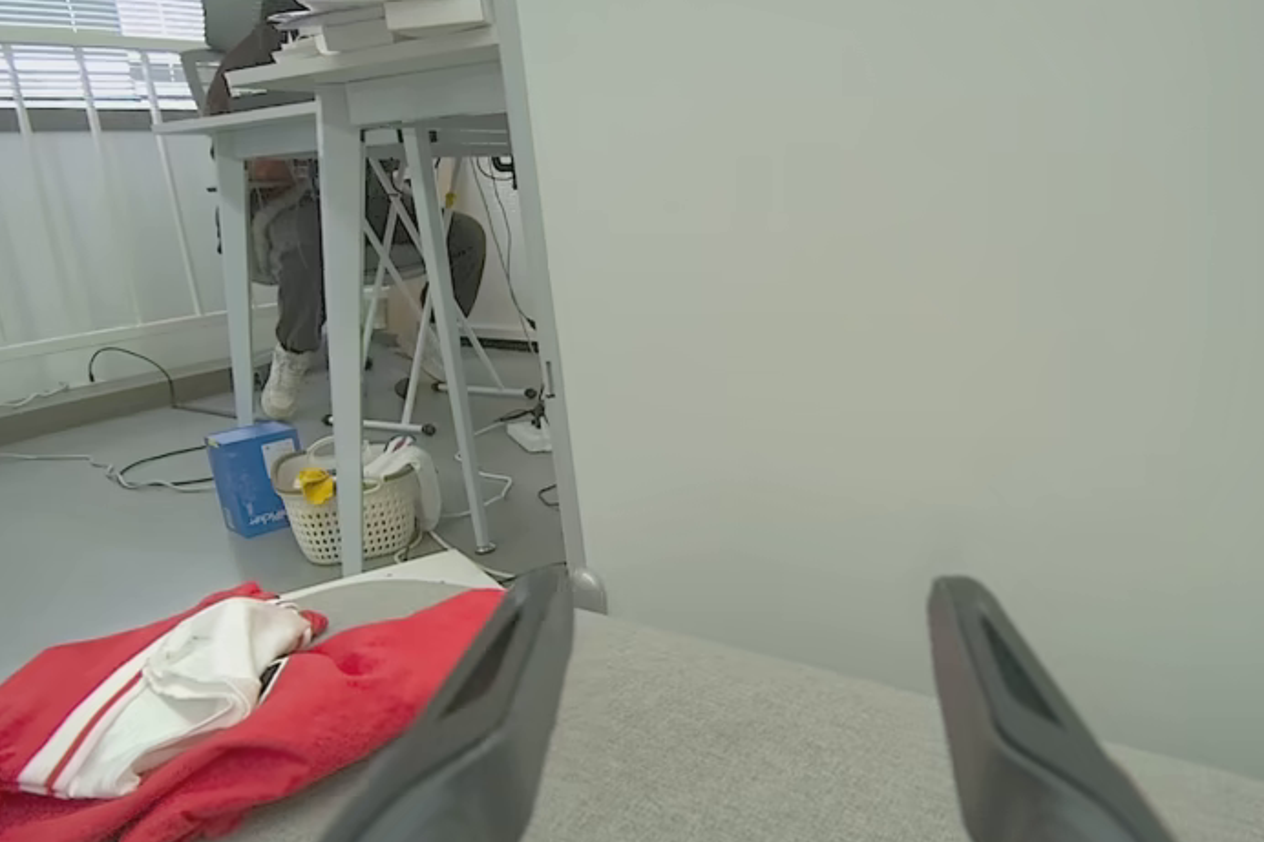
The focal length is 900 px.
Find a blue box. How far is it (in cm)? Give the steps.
Pixel: (252, 448)
Edges: (246, 427), (272, 529)
Size in pixels = √((272 − 246)² + (529 − 427)²) = 105 px
Real size ≈ 18.4 cm
Depth = focal length × real size / size in pixels = 900 × 18.4 / 105 = 157.7 cm
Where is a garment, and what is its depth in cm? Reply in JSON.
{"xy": [10, 835], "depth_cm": 31.7}
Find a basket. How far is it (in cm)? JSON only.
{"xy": [391, 497], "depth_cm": 141.6}
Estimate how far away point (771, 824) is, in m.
0.33
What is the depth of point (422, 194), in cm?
133.7
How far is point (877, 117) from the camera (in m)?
0.54
